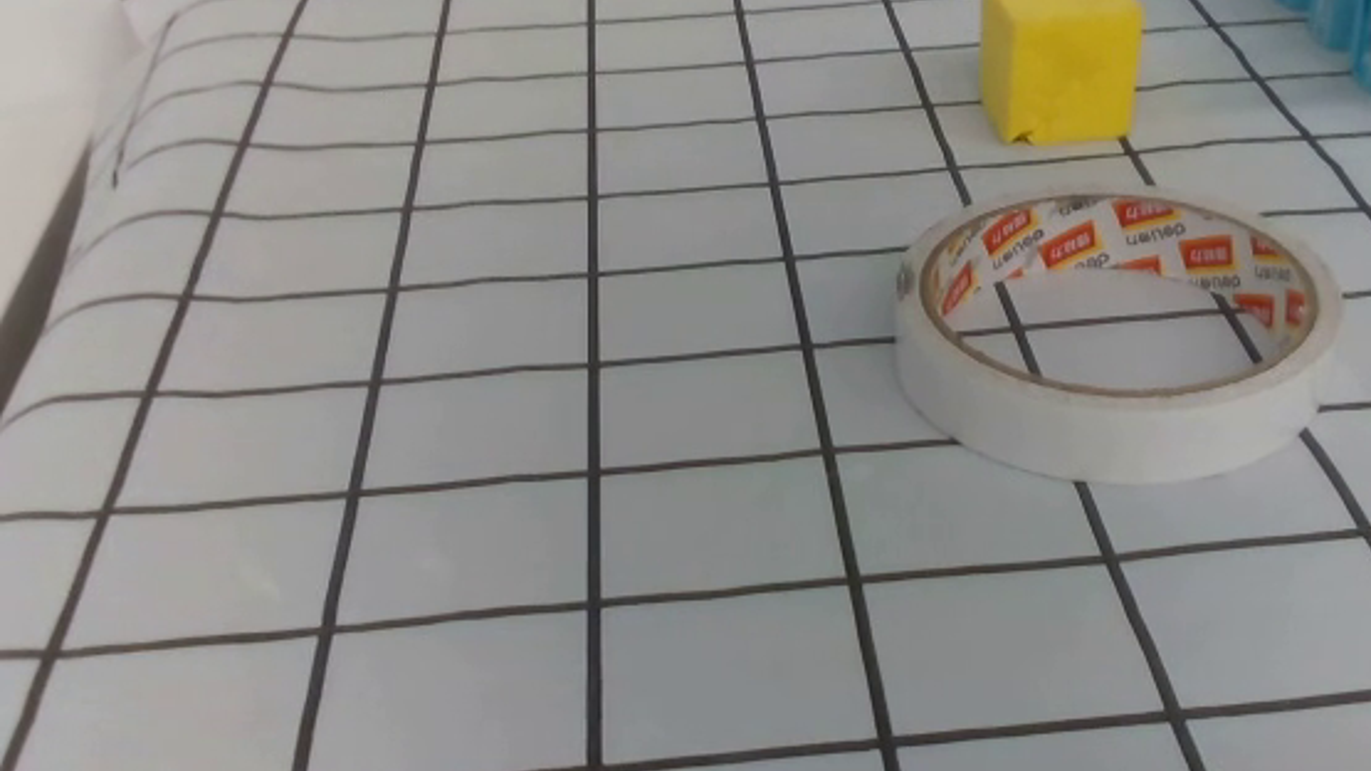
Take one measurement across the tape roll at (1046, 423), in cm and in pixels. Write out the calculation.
Actual size ≈ 9.2 cm
Edge pixels: (897, 336), (1335, 336)
Size in the image = 1335 − 897 = 438 px
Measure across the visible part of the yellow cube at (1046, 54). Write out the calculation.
Actual size ≈ 4.5 cm
Edge pixels: (981, 54), (1137, 54)
Size in the image = 1137 − 981 = 156 px
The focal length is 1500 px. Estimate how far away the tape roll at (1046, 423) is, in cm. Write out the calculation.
Distance = focal length × actual size / size in the image = 1500 × 9.2 / 438 = 31.5 cm
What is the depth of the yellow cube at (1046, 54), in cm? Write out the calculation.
Distance = focal length × actual size / size in the image = 1500 × 4.5 / 156 = 43.3 cm
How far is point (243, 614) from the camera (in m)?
0.289
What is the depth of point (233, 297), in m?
0.382
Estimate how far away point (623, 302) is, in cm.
37.6
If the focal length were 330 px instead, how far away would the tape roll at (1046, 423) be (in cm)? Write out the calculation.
Distance = focal length × actual size / size in the image = 330 × 9.2 / 438 = 6.9 cm
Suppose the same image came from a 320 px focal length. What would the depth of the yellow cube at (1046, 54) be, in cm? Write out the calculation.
Distance = focal length × actual size / size in the image = 320 × 4.5 / 156 = 9.2 cm
